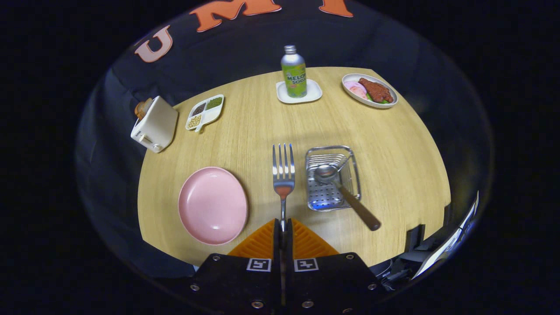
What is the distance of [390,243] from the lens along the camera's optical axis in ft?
0.638

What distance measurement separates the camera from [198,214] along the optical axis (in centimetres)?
29.1

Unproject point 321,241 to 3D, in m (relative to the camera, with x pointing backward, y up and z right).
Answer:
(-0.093, -0.070, 0.029)

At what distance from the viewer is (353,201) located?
0.508 feet

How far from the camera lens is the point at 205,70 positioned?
0.494 m

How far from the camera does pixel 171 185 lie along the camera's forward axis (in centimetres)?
35.1

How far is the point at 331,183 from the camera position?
0.271 meters

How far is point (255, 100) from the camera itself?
435 mm

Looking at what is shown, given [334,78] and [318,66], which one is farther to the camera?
[318,66]

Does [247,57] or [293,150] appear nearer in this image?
[293,150]

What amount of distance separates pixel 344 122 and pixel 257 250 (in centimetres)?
36.2

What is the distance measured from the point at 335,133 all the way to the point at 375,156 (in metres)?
0.116

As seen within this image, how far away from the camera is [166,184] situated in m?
0.357

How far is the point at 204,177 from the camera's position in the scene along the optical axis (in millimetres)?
325

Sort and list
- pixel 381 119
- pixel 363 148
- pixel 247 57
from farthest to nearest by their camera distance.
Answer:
pixel 247 57
pixel 381 119
pixel 363 148

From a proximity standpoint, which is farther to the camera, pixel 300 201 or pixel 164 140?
pixel 164 140

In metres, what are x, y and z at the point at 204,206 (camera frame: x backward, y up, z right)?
(-0.299, -0.121, -0.196)

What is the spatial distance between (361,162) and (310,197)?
14.3 cm

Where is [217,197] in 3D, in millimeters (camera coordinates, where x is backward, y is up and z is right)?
(-305, -93, -157)

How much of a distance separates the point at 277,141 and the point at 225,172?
0.149 m

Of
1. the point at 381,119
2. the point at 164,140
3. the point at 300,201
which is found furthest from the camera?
the point at 164,140

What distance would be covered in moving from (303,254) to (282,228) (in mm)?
49

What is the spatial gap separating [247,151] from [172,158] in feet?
1.013
